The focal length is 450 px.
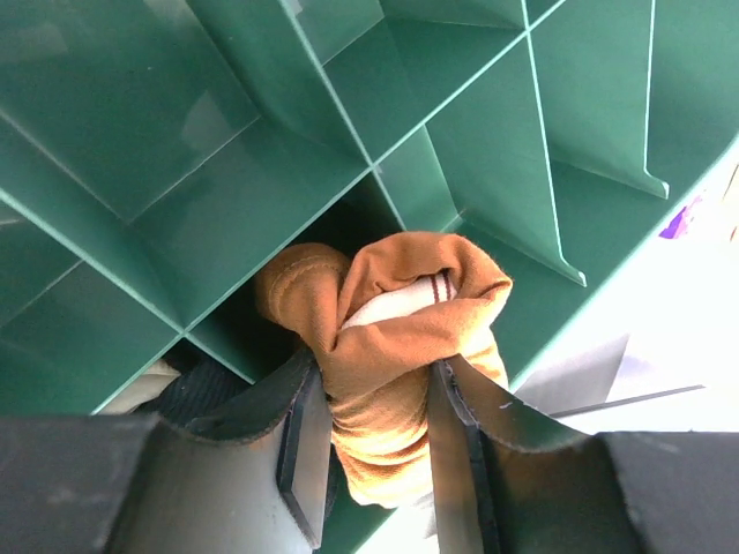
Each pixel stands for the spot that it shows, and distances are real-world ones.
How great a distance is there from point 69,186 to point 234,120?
55 mm

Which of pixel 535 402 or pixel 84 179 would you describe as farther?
pixel 535 402

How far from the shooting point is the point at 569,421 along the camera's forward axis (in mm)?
367

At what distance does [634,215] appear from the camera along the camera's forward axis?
0.20m

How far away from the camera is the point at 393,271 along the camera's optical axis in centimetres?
12.9

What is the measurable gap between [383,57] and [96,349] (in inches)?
5.03

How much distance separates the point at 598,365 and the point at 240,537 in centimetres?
51.7

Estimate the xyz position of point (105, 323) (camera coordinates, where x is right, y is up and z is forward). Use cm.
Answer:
(-7.9, -1.3, 13.0)

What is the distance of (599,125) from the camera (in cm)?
19.8

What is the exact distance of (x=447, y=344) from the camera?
116mm

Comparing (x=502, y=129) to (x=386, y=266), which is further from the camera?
(x=502, y=129)

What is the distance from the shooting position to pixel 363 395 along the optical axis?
0.387 feet

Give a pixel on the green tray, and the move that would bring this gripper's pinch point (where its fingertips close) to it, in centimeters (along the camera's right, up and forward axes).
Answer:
(173, 173), offset (-6.8, 5.4, 0.0)

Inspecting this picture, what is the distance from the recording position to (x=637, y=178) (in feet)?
0.67

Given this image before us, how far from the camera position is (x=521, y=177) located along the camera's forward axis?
0.578 ft

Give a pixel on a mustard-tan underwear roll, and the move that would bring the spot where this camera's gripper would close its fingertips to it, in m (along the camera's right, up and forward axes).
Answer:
(393, 317), offset (0.004, 0.008, -0.029)

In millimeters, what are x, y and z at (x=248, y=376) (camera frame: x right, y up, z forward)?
(-38, -30, 137)

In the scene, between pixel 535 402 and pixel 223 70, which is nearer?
pixel 223 70

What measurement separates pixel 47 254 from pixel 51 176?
3.6 cm
